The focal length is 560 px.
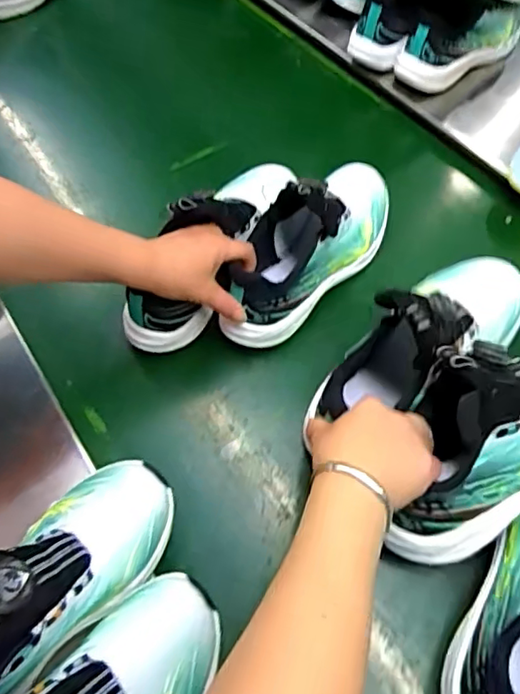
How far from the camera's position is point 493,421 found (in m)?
0.412

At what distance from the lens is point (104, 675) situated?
377 mm

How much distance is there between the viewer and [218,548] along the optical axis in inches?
19.96

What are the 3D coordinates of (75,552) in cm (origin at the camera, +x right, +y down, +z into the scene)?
(-12.3, 13.3, 40.3)

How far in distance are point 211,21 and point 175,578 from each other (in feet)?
2.980

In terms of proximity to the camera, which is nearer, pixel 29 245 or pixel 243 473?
pixel 29 245

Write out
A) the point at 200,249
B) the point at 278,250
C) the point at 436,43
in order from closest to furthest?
the point at 200,249 < the point at 278,250 < the point at 436,43

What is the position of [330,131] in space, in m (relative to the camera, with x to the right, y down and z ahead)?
(0.110, -0.335, 0.826)

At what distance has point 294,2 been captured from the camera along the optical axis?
81.3 cm

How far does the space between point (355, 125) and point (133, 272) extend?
1.641 feet

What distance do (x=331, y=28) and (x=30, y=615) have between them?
81.5 cm

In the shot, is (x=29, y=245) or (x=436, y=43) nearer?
(x=29, y=245)

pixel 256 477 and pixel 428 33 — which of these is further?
pixel 428 33

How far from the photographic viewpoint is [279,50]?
0.838 m

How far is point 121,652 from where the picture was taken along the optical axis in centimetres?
38.9

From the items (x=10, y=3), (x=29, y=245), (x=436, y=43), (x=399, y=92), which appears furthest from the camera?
(x=10, y=3)

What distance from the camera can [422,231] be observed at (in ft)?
2.367

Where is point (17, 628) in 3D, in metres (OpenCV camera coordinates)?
(-0.142, 0.161, 0.362)

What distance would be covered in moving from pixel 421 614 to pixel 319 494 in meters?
0.194

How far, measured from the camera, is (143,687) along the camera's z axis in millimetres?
386

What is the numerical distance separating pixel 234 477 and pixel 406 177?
1.513 feet

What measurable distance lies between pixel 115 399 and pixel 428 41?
57.5cm

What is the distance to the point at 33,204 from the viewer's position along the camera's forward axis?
39.0cm
